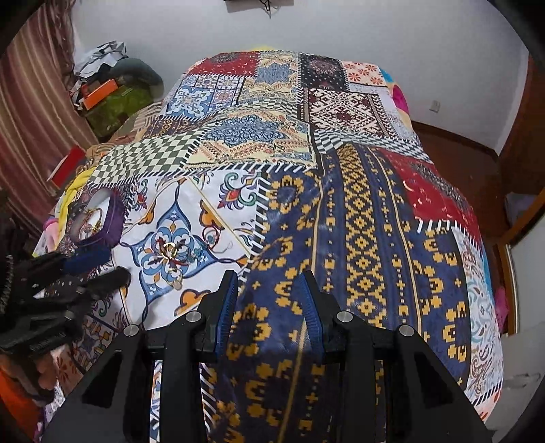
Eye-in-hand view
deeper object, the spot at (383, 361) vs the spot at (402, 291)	spot at (402, 291)
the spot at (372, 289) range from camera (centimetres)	11
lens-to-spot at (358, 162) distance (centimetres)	20
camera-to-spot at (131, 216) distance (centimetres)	25
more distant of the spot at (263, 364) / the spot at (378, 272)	spot at (378, 272)
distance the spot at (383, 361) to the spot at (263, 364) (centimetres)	6
